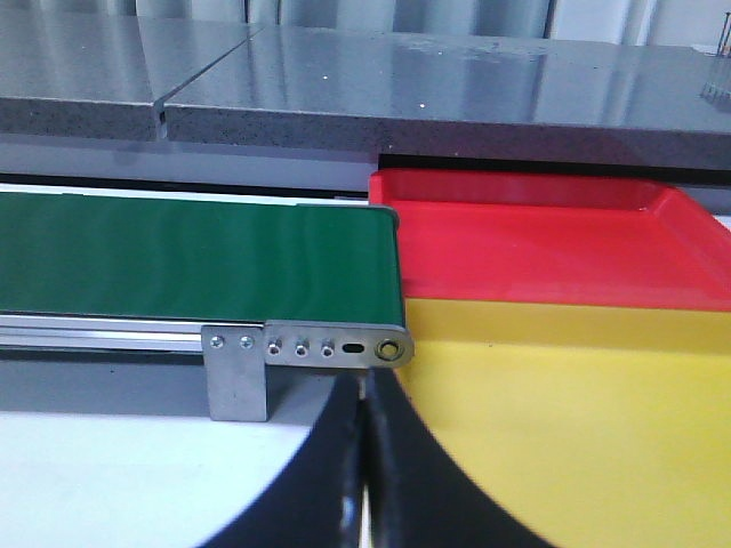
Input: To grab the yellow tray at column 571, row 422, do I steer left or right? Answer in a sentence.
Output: With the gripper as reference, the yellow tray at column 571, row 422 sits to the right.
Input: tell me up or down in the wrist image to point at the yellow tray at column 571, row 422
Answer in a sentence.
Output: Per the wrist feed, pointing the jaws at the yellow tray at column 571, row 422 needs a move down.
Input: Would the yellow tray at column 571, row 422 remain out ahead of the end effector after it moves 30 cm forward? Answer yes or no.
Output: no
